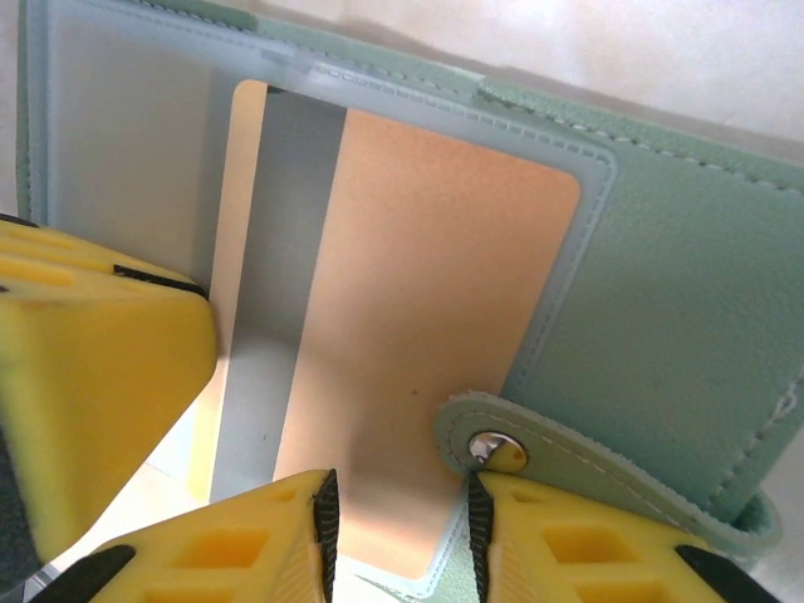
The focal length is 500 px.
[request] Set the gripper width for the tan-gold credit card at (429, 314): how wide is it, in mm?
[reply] 38 millimetres
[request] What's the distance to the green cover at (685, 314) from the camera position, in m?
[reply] 0.069 metres
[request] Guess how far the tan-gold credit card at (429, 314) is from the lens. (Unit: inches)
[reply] 3.3 inches
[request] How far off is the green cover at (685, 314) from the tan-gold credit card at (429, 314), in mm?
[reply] 38 millimetres
